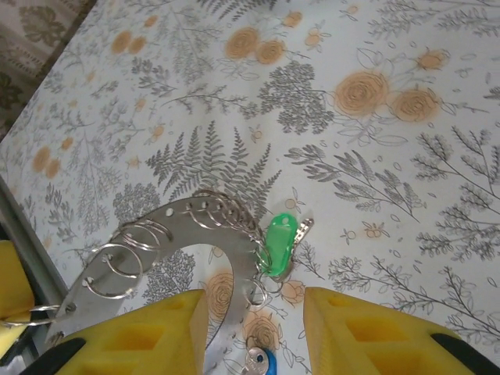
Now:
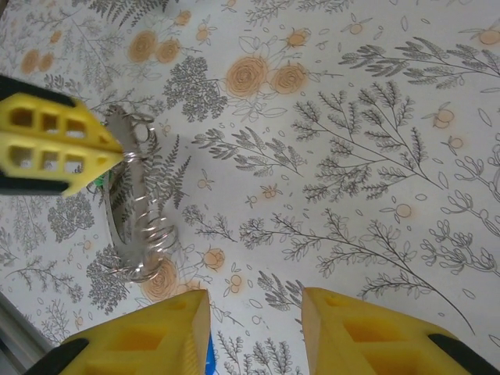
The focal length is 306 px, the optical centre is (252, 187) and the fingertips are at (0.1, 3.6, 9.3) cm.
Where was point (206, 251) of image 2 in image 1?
[285, 281]
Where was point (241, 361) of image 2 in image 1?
out of view
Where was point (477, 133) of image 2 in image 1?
out of view
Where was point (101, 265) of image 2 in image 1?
[162, 266]
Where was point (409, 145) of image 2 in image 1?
out of view
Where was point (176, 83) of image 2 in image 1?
[274, 87]
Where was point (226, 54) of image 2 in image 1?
[339, 65]
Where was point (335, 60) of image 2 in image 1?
[480, 92]
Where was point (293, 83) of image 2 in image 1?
[419, 110]
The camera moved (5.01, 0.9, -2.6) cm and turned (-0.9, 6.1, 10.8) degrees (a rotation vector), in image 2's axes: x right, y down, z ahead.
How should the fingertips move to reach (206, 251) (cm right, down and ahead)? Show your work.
In image 1: (285, 281)
Lens distortion: small
Corrected for the turn = (285, 281) rotated by (0.9, -6.1, -10.8) degrees = (269, 270)
Shift in x = 269 - 206 = 63 px
Pixels from centre = 269 - 252 = 17 px
Depth = (focal length * move right - pixels from centre * move ahead) / shift = (306 * 5.01 - 17 * (-2.6)) / 63 = (1533.06 - (-44.2)) / 63 = 1577.26 / 63 = 25.0 cm
Right of the camera = (x - centre x) * depth / focal length = (206 - 252) * 25.0 / 306 = -3.8 cm
Down from the camera = (y - centre y) * depth / focal length = (251 - 187) * 25.0 / 306 = 5.2 cm
Offset = (right, down, depth) - fingertips = (-3.8, 5.2, 25.0) - (0.1, 3.6, 9.3) = (-3.9, 1.6, 15.7) cm
Would the fingertips close on that exact spot? no
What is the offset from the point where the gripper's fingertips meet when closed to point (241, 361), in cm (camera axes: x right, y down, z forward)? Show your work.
In image 1: out of view, so can't triangulate
Depth: about 22.0 cm
Right of the camera = (x - centre x) * depth / focal length = (241 - 252) * 22.0 / 306 = -0.8 cm
Down from the camera = (y - centre y) * depth / focal length = (361 - 187) * 22.0 / 306 = 12.5 cm
Offset = (right, down, depth) - fingertips = (-0.8, 12.5, 22.0) - (0.1, 3.6, 9.3) = (-0.9, 8.9, 12.7) cm
Would the fingertips close on that exact spot? no
